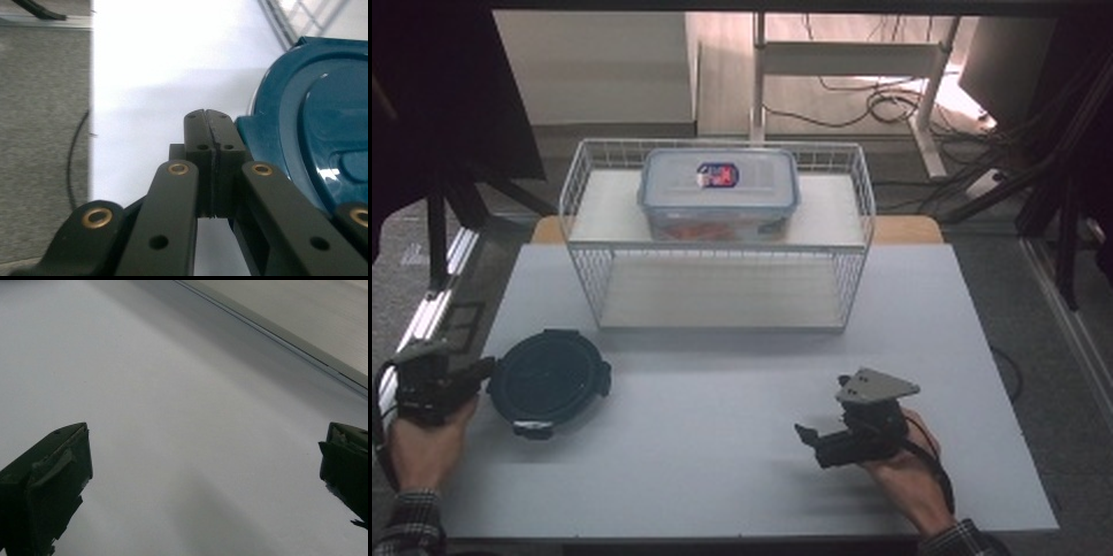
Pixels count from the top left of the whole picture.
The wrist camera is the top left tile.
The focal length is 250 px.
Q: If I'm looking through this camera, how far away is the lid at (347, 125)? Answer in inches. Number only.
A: 4
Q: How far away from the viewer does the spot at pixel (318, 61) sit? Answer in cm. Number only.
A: 14
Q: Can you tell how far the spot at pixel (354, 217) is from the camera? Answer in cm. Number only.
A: 6
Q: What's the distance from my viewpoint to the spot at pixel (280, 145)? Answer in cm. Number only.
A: 10
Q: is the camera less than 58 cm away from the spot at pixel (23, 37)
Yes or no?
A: No
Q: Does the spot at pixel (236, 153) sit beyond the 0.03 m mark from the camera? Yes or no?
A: Yes
